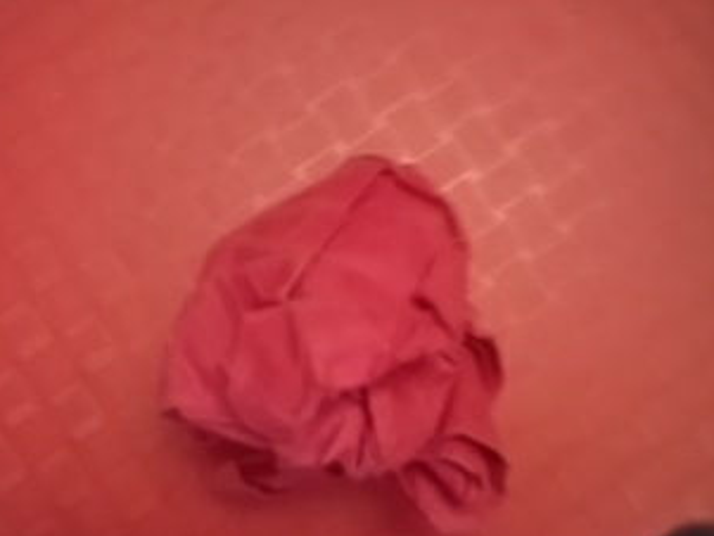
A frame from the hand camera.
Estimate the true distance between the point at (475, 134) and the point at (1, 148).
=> 0.08 m
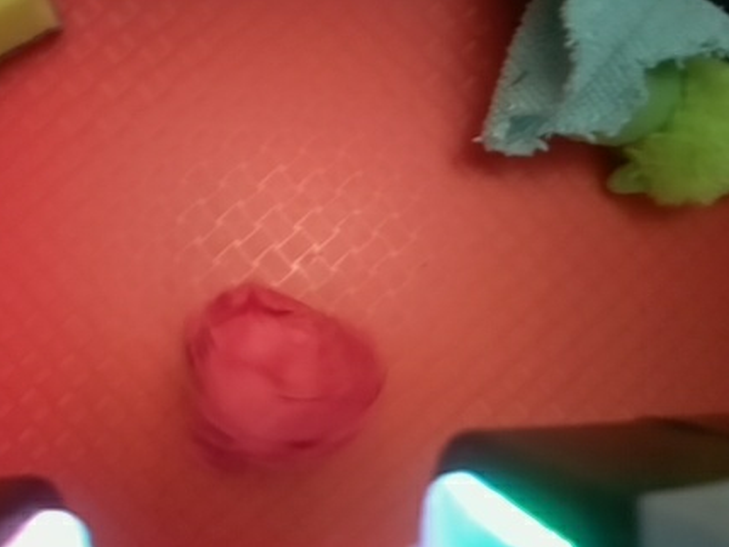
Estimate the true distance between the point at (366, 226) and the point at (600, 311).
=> 0.08 m
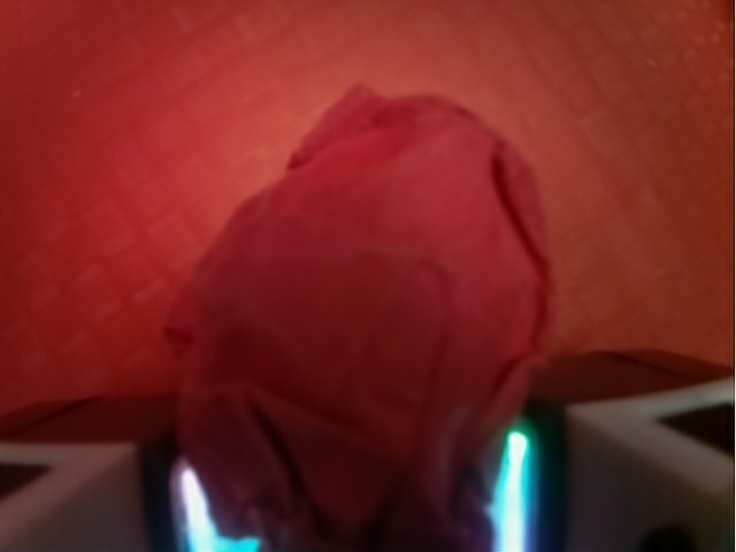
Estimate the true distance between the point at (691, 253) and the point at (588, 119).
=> 0.04 m
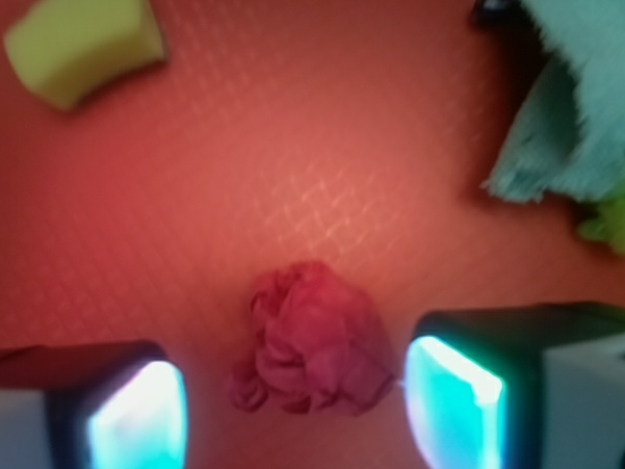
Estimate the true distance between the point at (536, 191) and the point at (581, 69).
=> 0.04 m
